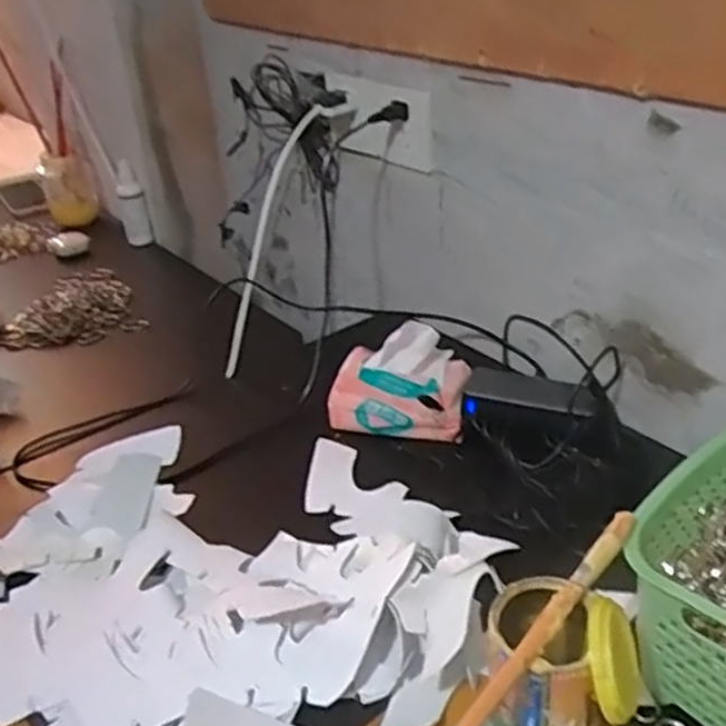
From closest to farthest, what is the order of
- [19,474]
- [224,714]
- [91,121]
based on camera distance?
[224,714] < [19,474] < [91,121]

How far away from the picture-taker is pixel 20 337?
3.357 ft

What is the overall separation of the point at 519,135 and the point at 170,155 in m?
0.666

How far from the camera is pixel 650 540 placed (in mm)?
516

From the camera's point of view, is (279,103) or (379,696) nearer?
(379,696)

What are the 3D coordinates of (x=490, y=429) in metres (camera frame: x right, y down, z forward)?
(0.118, 0.061, 0.719)

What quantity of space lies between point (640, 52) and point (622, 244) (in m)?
0.164

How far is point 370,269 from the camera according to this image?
1073 millimetres

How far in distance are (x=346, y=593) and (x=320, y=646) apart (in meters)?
0.054

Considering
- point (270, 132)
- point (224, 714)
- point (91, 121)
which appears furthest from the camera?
point (91, 121)

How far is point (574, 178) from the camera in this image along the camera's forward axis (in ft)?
2.443

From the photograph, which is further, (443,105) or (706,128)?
(443,105)

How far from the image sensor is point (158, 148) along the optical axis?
124.7 centimetres

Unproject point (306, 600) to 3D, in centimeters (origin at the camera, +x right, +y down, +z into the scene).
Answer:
(-4.0, 16.8, 55.5)

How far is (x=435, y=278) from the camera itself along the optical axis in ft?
3.178

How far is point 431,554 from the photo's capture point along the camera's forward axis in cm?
59.4

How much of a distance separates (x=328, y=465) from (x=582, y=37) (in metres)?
0.442

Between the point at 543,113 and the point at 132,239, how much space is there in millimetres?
722

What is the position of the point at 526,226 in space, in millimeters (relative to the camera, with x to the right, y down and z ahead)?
(172, -144, 829)

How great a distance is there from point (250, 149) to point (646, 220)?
640 mm

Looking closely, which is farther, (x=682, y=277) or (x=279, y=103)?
(x=279, y=103)

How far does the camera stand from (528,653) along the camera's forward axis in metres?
0.403

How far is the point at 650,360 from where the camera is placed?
72.7 cm
